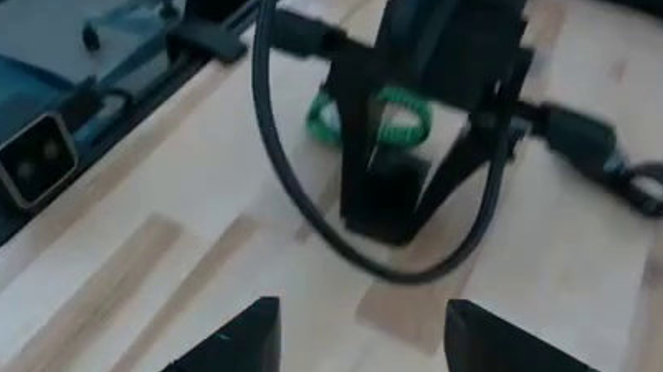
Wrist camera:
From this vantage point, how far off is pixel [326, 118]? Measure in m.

0.359 m

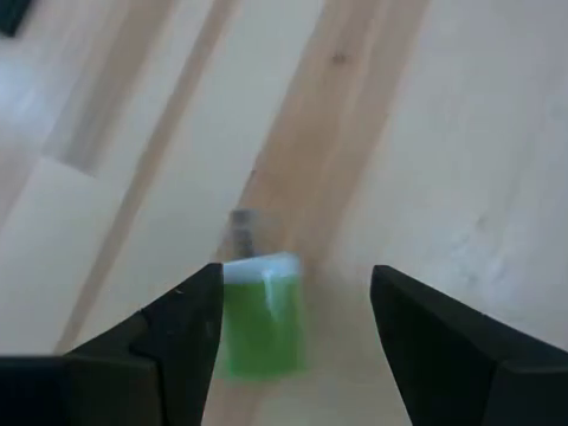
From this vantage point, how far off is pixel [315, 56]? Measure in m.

0.156 m

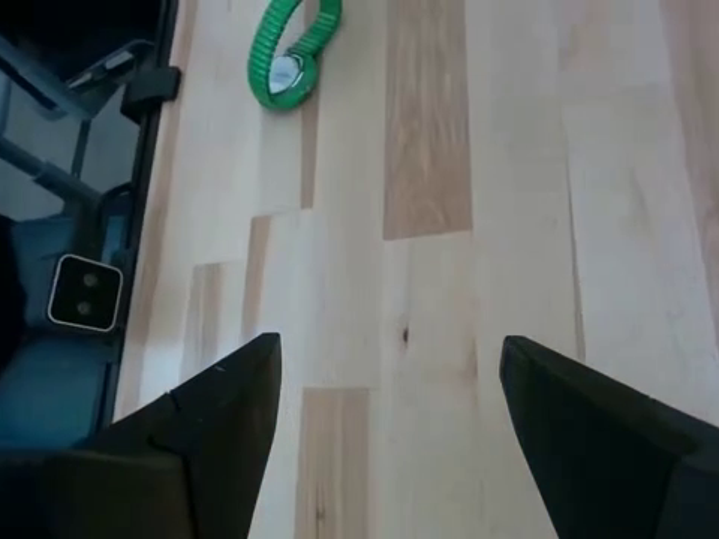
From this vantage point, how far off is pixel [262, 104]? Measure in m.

0.306 m

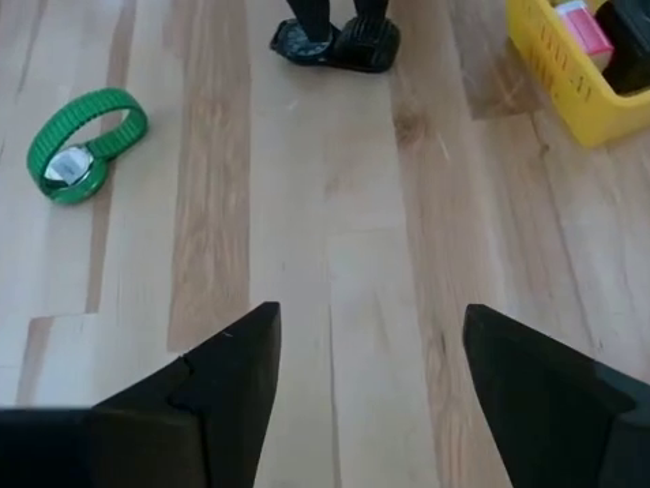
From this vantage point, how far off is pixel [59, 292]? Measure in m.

0.262 m

